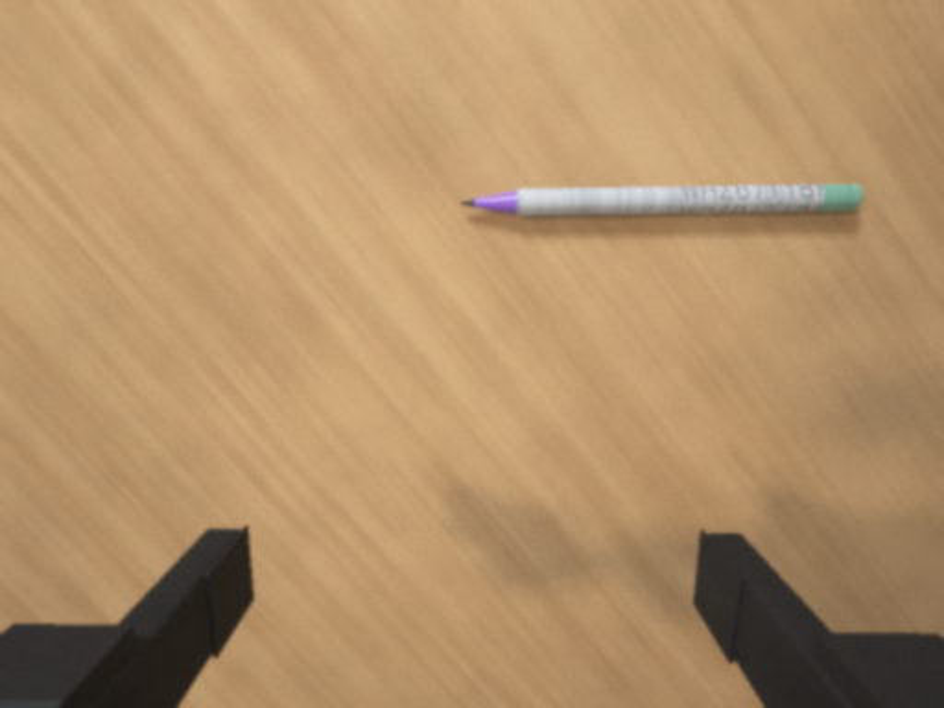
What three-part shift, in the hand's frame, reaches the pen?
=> Looks like 0.061 metres to the right, 0.083 metres up and 0.063 metres forward.
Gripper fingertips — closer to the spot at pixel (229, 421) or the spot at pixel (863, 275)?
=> It's the spot at pixel (229, 421) that's closer.
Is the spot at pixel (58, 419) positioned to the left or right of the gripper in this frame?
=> Left for the spot at pixel (58, 419).
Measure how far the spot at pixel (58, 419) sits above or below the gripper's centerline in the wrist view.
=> 0.010 metres up in the tool frame.
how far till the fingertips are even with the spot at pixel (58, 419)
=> Still 0.071 metres.
